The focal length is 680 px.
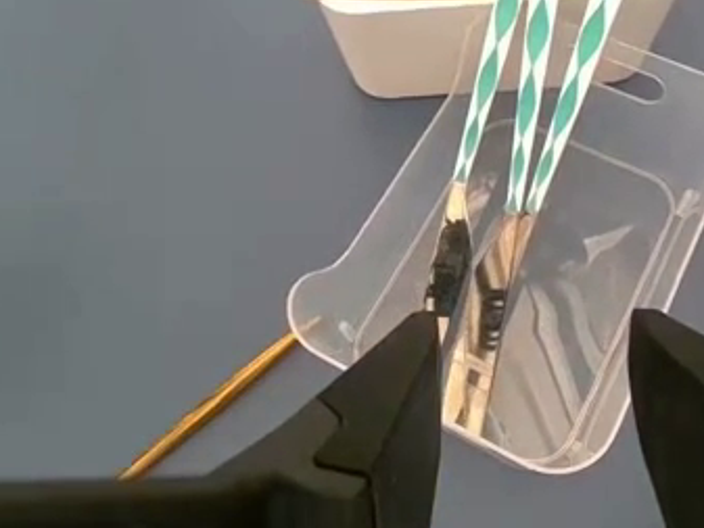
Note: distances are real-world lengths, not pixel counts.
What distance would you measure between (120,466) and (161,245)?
0.385ft

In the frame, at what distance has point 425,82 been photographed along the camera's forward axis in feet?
1.278

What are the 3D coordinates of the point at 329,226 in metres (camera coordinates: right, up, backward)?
(-0.011, 0.021, -0.381)

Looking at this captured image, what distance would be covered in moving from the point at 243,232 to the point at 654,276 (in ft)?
0.735

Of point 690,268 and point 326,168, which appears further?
point 326,168

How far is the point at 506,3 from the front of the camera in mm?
311

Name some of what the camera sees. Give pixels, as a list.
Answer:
- clear tub [529,266]

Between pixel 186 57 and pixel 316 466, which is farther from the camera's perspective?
pixel 186 57

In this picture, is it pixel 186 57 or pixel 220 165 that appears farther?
pixel 186 57

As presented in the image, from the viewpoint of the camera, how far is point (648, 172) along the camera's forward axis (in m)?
0.356

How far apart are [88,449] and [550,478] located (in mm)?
224

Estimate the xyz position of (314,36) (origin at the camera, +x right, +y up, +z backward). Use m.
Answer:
(-0.023, 0.146, -0.440)

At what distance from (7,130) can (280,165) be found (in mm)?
176

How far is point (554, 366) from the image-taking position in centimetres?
32.7

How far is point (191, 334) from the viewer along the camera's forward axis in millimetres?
370

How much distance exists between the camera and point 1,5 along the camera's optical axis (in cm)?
49.8

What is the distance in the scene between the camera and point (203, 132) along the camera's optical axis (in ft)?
1.387

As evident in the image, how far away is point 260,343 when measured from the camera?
0.361m
